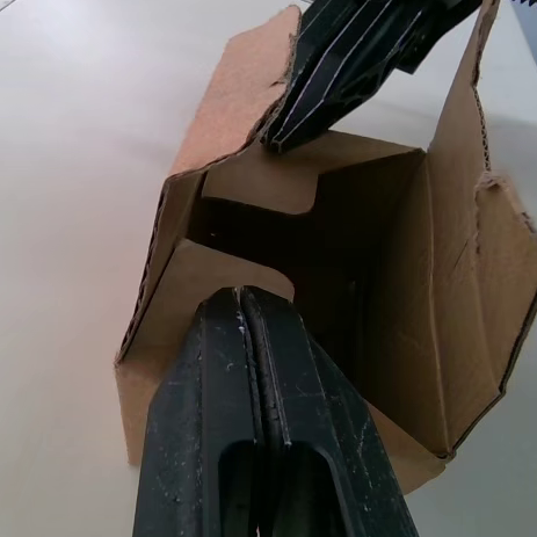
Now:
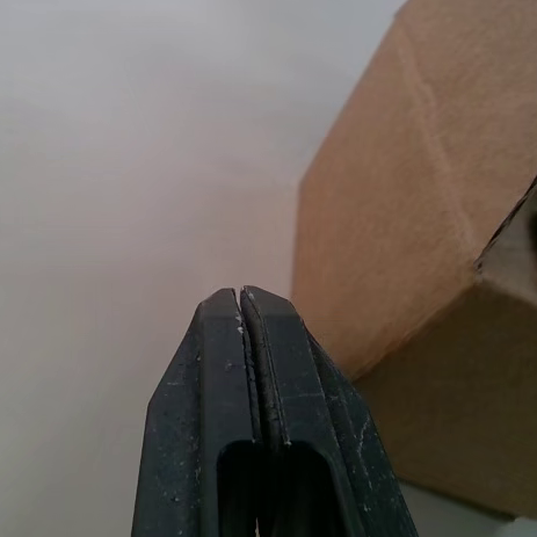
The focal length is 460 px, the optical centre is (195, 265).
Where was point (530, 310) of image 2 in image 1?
on the gripper
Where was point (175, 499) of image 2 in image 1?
on the gripper
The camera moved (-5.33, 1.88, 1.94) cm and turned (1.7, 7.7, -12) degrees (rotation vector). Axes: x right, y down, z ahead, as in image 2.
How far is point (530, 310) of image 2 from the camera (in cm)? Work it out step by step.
Same point in image 1: it moves with the camera, so can't triangulate
Estimated depth: about 6.2 cm
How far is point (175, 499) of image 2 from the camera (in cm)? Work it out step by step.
Same point in image 1: it moves with the camera, so can't triangulate
Estimated depth: about 5.3 cm
